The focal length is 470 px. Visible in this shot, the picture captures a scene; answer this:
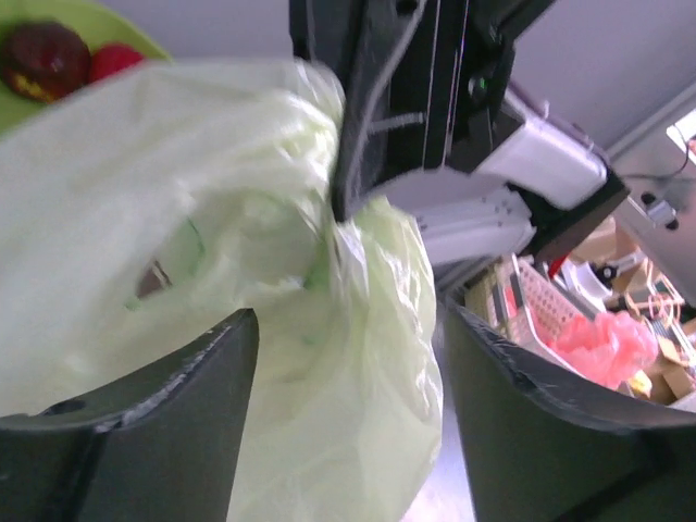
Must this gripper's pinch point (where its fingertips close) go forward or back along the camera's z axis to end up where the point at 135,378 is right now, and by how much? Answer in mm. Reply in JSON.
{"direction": "back", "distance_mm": 58}

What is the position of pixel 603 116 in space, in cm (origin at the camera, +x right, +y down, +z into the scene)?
(34.7, -19.6, 62.7)

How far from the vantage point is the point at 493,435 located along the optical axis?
9.9 cm

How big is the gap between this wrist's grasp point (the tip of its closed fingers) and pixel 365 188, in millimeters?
47

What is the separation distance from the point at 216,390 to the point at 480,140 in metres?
0.250

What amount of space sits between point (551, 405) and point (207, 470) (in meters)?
0.072

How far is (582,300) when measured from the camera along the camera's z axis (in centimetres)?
120.4

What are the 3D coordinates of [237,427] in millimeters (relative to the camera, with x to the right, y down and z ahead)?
(-29, 45, 125)

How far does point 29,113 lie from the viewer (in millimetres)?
476

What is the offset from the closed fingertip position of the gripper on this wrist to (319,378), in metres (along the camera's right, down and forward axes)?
(-0.010, 0.020, 0.007)

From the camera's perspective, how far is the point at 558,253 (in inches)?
20.26

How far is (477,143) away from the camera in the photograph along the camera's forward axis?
302 mm

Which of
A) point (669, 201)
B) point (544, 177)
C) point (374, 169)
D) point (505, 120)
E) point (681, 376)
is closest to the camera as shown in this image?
point (374, 169)

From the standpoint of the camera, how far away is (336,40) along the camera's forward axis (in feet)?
0.522

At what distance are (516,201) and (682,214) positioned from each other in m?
0.519

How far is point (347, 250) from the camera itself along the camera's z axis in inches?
5.55

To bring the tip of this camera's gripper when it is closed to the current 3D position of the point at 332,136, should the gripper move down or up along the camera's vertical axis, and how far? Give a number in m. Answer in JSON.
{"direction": "up", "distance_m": 0.057}

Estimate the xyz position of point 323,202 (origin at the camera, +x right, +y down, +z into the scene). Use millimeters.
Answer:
(-7, -17, 135)

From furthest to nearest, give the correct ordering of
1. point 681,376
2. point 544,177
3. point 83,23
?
point 681,376 → point 83,23 → point 544,177

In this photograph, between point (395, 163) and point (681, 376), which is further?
point (681, 376)

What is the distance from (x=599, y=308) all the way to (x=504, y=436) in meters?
1.305

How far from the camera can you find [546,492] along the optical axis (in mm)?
72

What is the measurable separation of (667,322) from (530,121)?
13.742 ft

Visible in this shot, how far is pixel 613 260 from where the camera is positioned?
124.7 centimetres

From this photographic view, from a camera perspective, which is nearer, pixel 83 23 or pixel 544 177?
pixel 544 177

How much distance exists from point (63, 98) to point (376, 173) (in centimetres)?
45.1

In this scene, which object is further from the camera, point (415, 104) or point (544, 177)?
point (544, 177)
